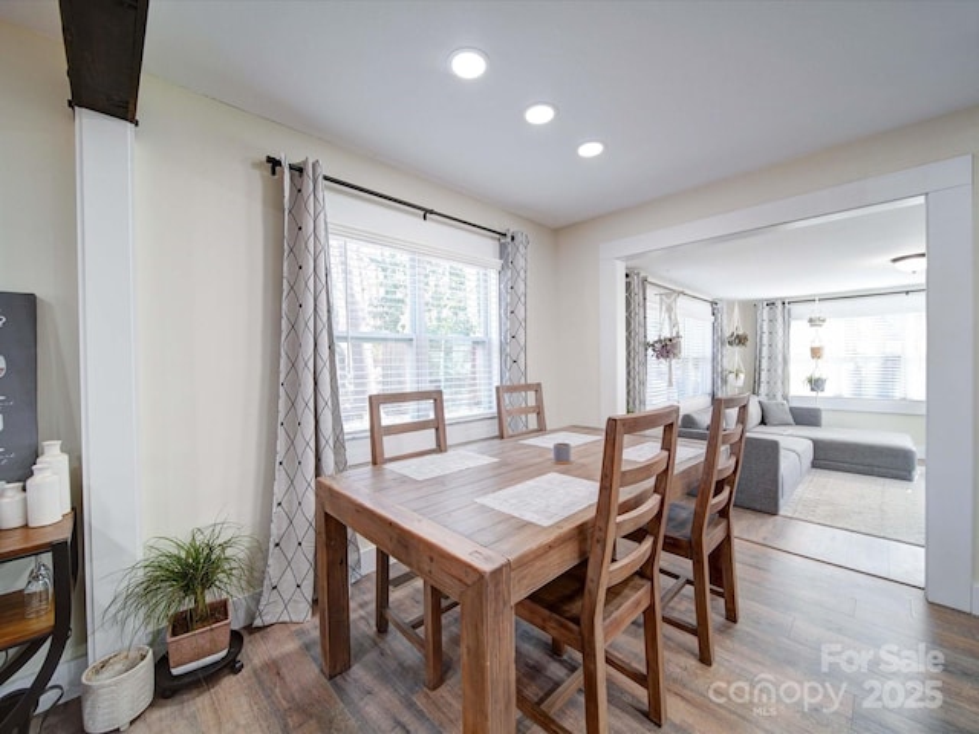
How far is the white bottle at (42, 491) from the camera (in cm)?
130.6
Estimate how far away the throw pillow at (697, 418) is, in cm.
400.6
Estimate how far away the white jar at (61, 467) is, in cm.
139.2
